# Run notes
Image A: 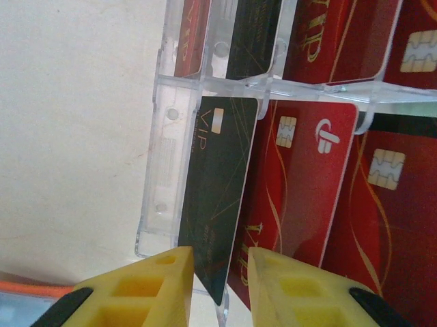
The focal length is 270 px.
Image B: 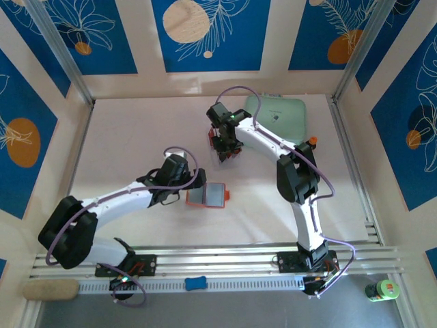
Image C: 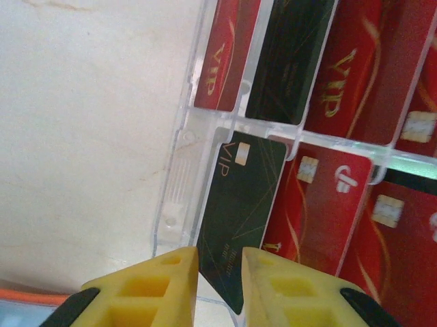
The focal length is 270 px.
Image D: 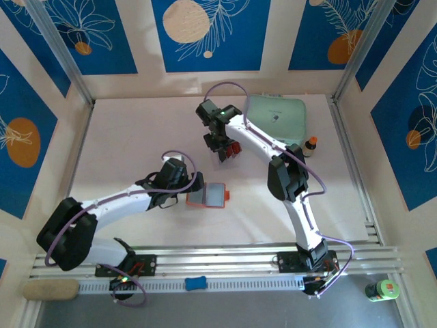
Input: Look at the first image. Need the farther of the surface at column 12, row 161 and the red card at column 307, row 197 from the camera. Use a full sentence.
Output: As for the surface at column 12, row 161 and the red card at column 307, row 197, the farther away is the surface at column 12, row 161.
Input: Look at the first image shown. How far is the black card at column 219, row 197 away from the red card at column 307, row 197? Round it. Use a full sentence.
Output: A straight line from the black card at column 219, row 197 to the red card at column 307, row 197 would be 4 cm long.
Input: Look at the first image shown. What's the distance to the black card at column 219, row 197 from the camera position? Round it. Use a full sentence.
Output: The z-distance from the camera to the black card at column 219, row 197 is 11 cm.
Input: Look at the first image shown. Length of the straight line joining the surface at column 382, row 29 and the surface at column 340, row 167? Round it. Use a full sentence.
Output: From the surface at column 382, row 29 to the surface at column 340, row 167 it is 4 cm.
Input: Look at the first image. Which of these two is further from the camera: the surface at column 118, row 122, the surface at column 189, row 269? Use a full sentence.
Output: Given the surface at column 118, row 122 and the surface at column 189, row 269, the farther one from the lens is the surface at column 118, row 122.
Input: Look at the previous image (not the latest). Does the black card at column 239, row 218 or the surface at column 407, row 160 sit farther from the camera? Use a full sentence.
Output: Of the black card at column 239, row 218 and the surface at column 407, row 160, the one with the larger depth is the black card at column 239, row 218.
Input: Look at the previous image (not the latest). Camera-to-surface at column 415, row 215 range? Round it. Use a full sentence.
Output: The surface at column 415, row 215 is at a depth of 9 cm.
